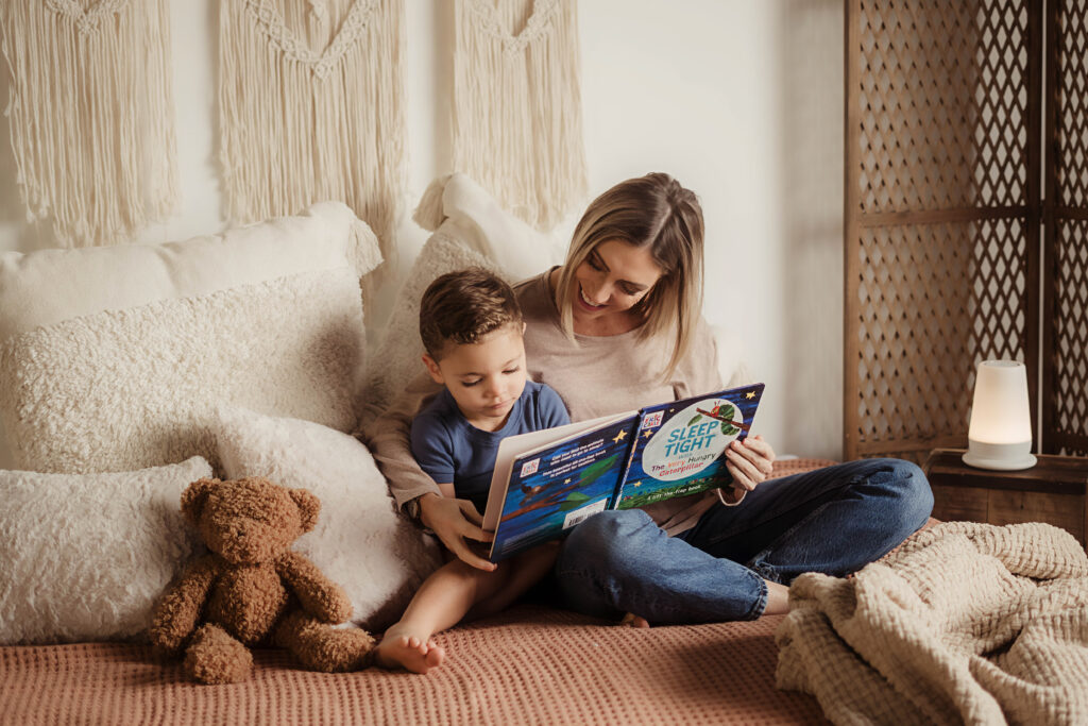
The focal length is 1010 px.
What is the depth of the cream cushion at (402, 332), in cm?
182.9
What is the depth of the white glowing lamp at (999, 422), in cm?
209.4
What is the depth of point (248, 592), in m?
1.369
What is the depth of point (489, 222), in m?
1.910
